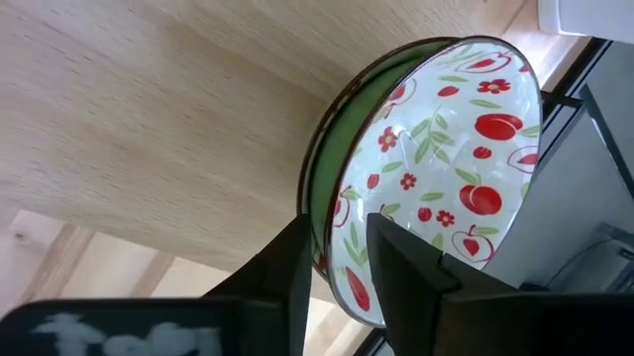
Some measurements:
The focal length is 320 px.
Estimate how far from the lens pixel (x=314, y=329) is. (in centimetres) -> 41.8 centimetres.
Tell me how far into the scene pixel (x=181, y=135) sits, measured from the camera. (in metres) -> 0.150 metres.
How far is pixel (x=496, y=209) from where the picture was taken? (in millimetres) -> 170 millimetres.
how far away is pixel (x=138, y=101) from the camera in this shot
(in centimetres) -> 13.8 centimetres.
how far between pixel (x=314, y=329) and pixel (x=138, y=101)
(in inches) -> 14.6 inches.
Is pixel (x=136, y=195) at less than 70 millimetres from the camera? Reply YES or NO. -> NO.
